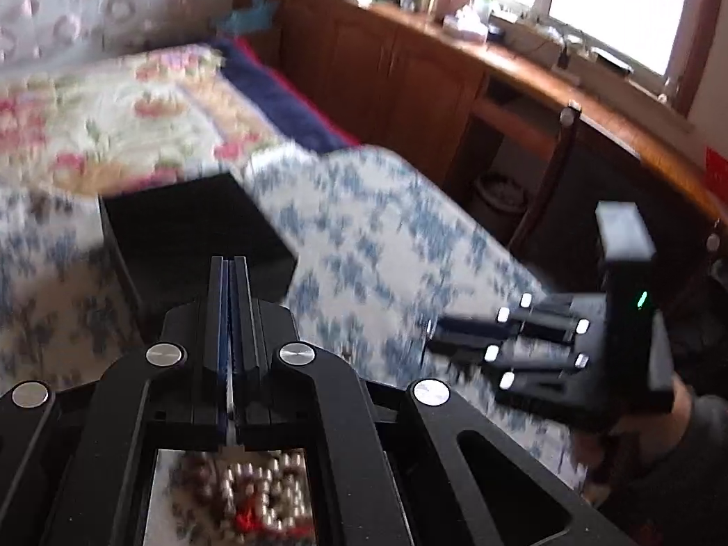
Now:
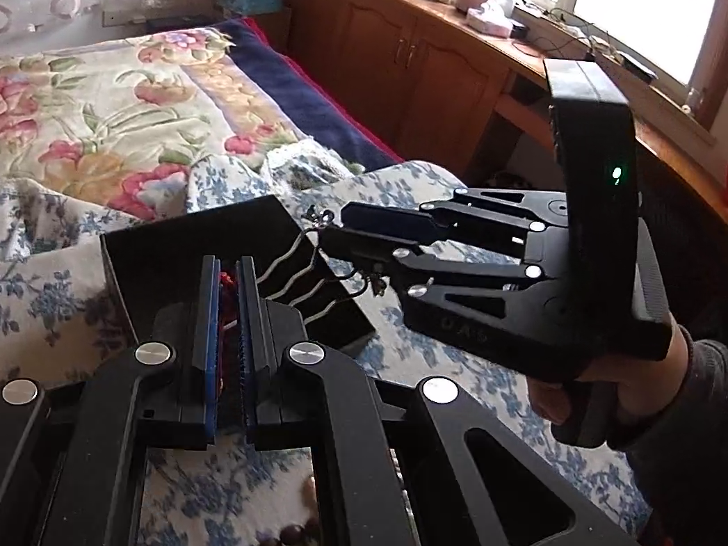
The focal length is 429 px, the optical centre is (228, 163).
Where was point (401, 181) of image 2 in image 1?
[350, 164]
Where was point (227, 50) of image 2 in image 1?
[218, 67]
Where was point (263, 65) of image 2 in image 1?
[252, 81]
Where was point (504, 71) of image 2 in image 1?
[479, 75]
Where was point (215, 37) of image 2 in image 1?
[207, 56]
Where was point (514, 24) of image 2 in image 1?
[490, 30]
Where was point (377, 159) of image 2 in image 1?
hidden
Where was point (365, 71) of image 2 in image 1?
[351, 83]
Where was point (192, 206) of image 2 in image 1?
hidden
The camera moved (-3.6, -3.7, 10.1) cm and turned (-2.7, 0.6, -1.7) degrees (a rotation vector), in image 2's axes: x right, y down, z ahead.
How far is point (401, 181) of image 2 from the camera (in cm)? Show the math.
Match in image 1: (350, 164)
Lens distortion: too large to triangulate
Estimated depth: about 43.3 cm
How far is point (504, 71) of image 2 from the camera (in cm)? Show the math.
Match in image 1: (479, 75)
Lens distortion: too large to triangulate
Estimated depth: about 109.6 cm
